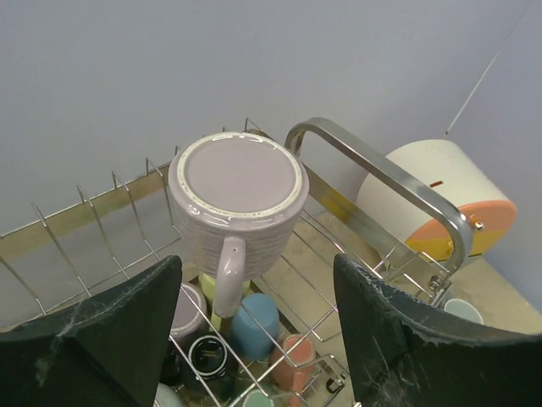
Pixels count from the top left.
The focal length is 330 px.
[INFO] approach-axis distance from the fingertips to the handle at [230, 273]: 2.5 cm
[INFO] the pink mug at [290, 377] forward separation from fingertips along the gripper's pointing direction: 4.4 cm
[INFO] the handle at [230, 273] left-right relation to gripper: Left
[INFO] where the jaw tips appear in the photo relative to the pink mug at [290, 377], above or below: Above
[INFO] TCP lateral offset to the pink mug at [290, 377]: Right by 2.9 cm
